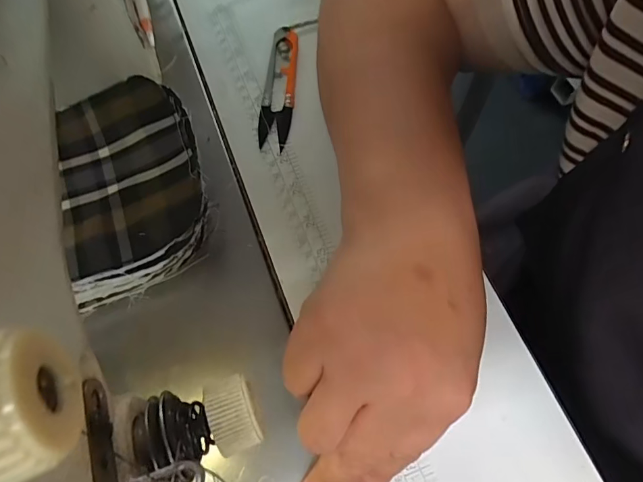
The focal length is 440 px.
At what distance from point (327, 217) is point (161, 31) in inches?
7.94

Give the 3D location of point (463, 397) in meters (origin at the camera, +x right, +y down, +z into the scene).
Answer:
(0.055, 0.061, 0.173)

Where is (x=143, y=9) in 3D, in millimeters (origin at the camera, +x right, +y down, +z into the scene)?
(-137, -179, 342)

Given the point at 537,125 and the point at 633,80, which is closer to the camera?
the point at 633,80

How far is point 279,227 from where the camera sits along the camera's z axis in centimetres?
28.0

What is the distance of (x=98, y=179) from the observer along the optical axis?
10.51 inches

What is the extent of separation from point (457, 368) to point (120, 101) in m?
0.247

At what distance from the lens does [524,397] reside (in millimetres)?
239

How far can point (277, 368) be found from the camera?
9.98 inches

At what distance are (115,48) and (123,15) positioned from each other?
0.030 meters

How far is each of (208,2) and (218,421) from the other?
13.48 inches

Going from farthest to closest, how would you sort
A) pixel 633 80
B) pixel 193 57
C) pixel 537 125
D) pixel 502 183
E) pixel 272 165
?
pixel 502 183 → pixel 537 125 → pixel 193 57 → pixel 272 165 → pixel 633 80

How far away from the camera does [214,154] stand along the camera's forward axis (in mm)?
300

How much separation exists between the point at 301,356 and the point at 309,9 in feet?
0.903

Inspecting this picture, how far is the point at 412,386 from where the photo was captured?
0.168m

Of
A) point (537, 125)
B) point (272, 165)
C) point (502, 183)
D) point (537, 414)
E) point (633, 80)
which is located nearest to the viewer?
point (633, 80)

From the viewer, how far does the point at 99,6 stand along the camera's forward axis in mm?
251

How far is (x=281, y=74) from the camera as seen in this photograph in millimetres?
323

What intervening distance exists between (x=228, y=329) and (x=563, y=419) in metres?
0.190

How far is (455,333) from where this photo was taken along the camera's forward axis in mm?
177

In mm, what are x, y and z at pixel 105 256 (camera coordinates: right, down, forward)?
(-119, 8, 244)

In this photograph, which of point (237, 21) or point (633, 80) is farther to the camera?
point (237, 21)

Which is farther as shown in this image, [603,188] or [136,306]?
[136,306]
